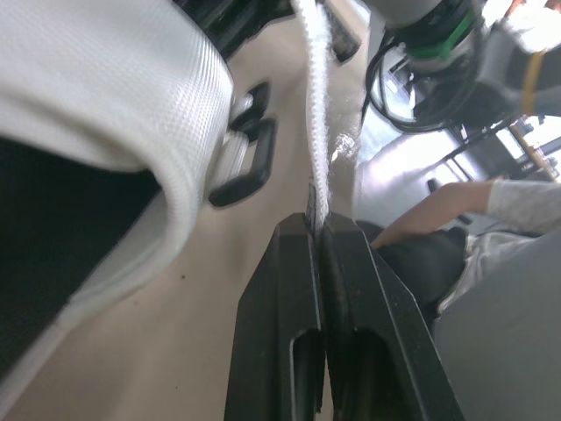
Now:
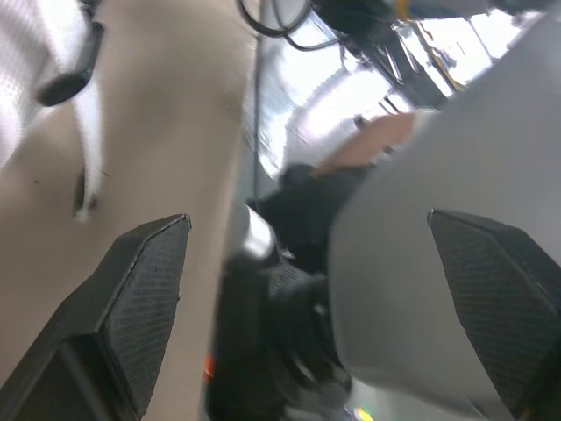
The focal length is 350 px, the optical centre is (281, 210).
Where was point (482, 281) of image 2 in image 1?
on the gripper
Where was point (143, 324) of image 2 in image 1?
on the gripper
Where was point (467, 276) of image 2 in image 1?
on the gripper
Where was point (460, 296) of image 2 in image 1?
on the gripper
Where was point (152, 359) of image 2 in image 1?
on the gripper
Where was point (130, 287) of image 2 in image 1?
on the gripper
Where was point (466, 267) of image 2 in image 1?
on the gripper
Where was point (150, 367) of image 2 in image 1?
on the gripper
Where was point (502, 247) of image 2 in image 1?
on the gripper
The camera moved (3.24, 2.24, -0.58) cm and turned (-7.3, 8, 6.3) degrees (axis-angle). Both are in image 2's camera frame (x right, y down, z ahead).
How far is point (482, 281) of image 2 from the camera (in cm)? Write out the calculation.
Same point in image 1: it moves with the camera, so can't triangulate
Estimated depth: about 7.8 cm
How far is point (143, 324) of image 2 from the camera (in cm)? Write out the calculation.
Same point in image 1: it moves with the camera, so can't triangulate
Estimated depth: about 7.1 cm
